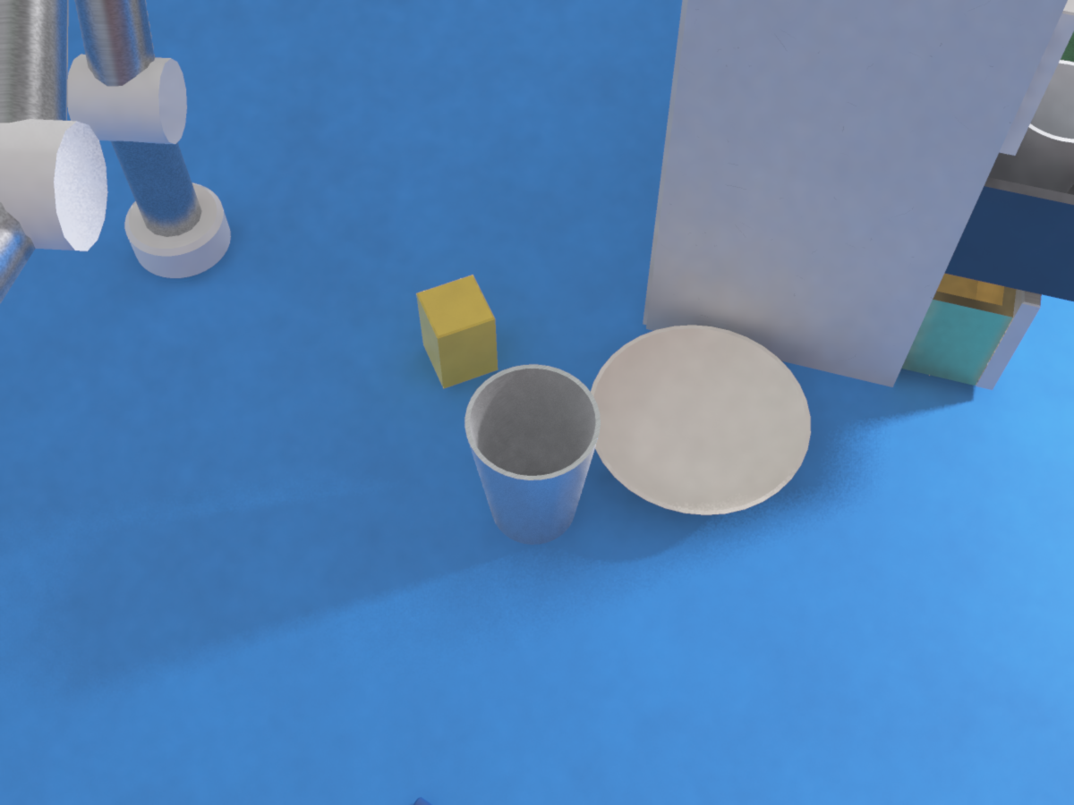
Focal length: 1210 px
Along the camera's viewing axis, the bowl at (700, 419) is 34.6 inches out.
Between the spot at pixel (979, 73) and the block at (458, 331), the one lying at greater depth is the block at (458, 331).
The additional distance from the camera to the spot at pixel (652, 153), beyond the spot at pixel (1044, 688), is 9.8 inches.
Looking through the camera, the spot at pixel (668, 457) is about 34.0 inches away.
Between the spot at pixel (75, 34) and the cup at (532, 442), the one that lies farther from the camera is the spot at pixel (75, 34).
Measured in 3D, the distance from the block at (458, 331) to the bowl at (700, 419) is 7.4 inches.
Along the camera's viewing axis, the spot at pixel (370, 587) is 32.0 inches out.
